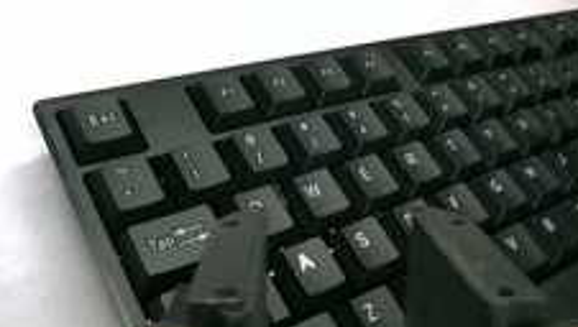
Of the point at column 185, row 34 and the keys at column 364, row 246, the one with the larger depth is the point at column 185, row 34.
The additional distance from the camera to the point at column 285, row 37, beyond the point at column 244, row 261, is 15.1 cm.
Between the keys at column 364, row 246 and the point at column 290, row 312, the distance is 2.8 cm.
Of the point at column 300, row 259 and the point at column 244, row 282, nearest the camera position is the point at column 244, row 282.
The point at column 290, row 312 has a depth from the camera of 13.5 cm.
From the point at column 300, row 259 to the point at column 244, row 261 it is 6.1 cm.
